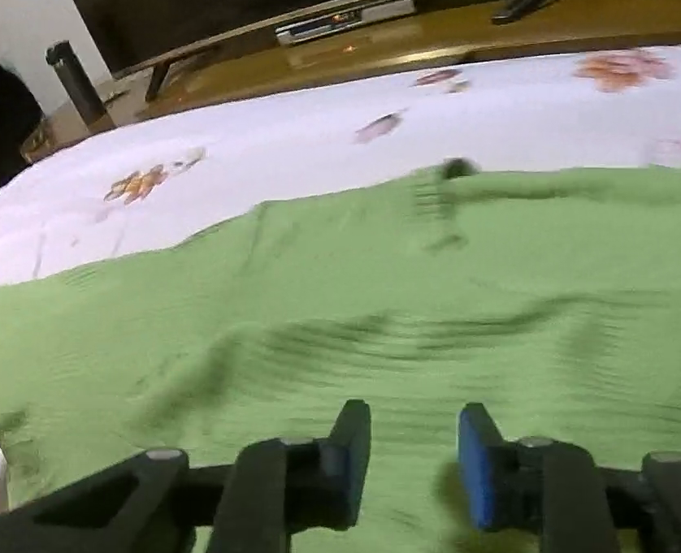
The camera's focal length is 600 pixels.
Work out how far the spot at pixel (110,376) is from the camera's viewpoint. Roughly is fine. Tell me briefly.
The camera is 11 in from the spot at pixel (110,376).
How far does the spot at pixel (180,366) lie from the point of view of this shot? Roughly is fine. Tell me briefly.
The depth is 10 in.
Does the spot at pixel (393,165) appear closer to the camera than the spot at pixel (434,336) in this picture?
Nope.
